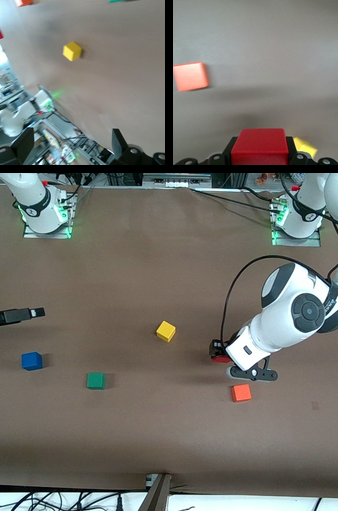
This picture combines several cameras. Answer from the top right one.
distance from camera to the orange cube located at (190, 76)?
27.3 cm
If you stretched a string from the orange cube located at (190, 76) straight to the red block located at (258, 148), how long would it be?
22.5 cm
what is distance of the red block located at (258, 148) to the camera
11.7 cm
Does the orange cube located at (190, 76) measure less than 10 cm from side to side?
yes
